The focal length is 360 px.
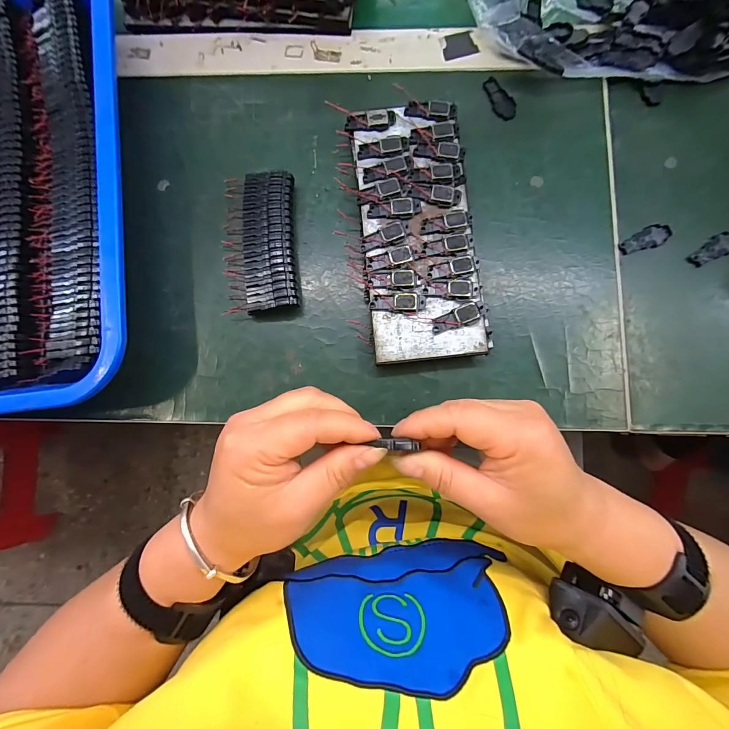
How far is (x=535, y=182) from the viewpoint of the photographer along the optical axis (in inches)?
11.19

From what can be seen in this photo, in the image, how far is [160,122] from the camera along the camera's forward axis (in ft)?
0.988

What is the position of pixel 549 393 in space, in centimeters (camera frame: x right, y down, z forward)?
(13.7, 2.1, 26.2)

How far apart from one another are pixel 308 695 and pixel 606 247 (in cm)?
34.6

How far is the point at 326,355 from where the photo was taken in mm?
272

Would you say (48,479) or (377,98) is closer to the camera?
(377,98)

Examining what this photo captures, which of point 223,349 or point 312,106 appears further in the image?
point 312,106

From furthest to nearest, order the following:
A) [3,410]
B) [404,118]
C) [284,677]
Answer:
[404,118], [3,410], [284,677]

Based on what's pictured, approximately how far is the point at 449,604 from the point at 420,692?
0.045 meters

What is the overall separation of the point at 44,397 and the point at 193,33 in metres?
0.325

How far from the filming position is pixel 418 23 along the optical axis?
305mm

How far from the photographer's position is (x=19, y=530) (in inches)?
39.99

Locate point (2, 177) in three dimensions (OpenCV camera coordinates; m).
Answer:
(-0.269, -0.139, 0.264)

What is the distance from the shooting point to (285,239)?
0.880 ft

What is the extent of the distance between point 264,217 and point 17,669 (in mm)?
341

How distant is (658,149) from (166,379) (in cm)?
43.0

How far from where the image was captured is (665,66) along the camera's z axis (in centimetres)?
28.3

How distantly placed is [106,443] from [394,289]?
116.3cm

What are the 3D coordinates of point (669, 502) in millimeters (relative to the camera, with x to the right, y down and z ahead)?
(759, 343, 883)

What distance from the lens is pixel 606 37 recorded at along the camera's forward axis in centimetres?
28.8

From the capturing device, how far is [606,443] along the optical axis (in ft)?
3.207

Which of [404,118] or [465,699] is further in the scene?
[404,118]

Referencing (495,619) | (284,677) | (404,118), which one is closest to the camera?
(284,677)
